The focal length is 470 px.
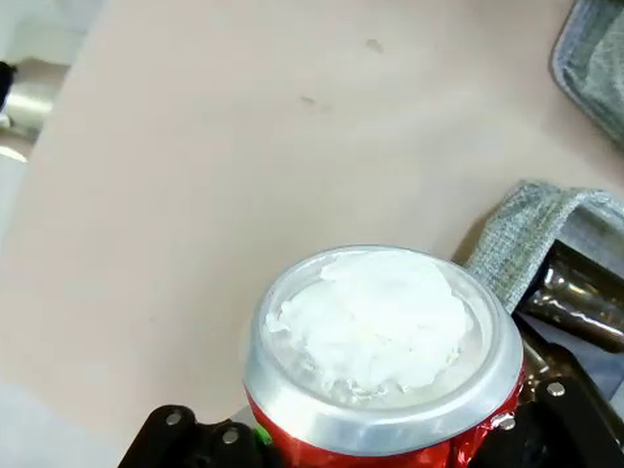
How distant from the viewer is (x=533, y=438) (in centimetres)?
10.0

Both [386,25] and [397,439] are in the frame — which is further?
[386,25]

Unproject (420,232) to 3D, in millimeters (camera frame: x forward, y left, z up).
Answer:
(303, -70, 1)

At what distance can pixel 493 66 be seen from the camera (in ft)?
0.922

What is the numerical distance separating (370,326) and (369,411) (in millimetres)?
21

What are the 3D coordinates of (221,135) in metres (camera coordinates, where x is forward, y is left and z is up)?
(0.301, 0.059, 0.064)

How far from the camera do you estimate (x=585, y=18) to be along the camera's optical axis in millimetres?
269

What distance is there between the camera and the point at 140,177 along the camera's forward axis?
30.9cm

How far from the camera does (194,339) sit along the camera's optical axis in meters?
0.327

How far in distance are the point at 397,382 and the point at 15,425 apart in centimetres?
148.0

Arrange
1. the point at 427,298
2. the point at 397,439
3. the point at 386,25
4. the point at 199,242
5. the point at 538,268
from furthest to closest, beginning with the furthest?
the point at 199,242 > the point at 386,25 > the point at 538,268 > the point at 427,298 > the point at 397,439

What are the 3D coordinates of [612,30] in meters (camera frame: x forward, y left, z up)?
(0.247, -0.195, 0.135)

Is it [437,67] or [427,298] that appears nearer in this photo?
[427,298]

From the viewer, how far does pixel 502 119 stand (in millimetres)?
287

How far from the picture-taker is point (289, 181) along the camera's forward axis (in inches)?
11.95

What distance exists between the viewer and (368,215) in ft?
0.997

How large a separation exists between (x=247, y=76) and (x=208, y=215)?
94 millimetres

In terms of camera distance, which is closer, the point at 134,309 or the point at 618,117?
the point at 618,117

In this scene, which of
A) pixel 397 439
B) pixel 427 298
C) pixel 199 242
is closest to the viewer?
pixel 397 439

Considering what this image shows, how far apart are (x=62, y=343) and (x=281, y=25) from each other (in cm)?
28.8

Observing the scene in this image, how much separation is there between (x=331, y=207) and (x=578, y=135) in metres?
0.177

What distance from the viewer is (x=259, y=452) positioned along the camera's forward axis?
99 millimetres

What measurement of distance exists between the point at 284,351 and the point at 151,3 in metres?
0.280
